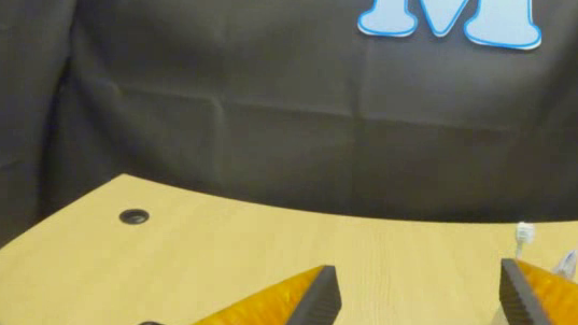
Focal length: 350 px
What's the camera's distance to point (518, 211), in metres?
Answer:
around 0.729m
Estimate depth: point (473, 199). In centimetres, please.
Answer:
around 75.2cm
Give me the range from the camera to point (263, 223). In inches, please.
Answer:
around 26.3in
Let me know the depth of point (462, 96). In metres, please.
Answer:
around 0.681m
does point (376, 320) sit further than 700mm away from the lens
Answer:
no
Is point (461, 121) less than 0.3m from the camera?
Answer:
no
